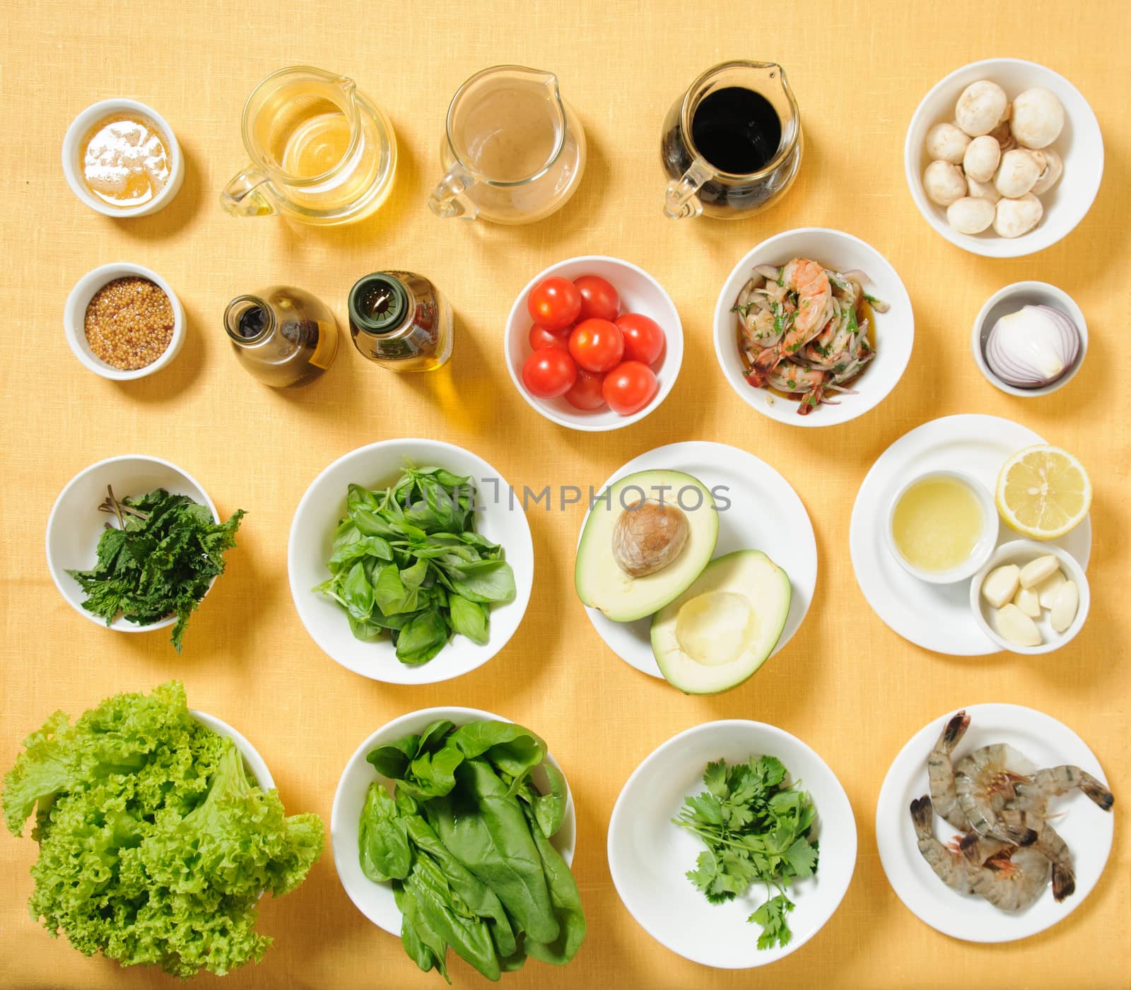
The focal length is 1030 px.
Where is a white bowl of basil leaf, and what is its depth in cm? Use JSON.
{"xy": [459, 784], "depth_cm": 60.6}
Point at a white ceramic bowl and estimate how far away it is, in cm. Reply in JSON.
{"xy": [676, 851], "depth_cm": 65.7}
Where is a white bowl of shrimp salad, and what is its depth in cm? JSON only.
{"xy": [808, 343], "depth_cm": 61.7}
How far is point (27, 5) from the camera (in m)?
0.664
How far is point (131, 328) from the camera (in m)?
0.648
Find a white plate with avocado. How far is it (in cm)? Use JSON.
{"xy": [690, 569], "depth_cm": 59.8}
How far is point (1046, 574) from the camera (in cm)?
62.0
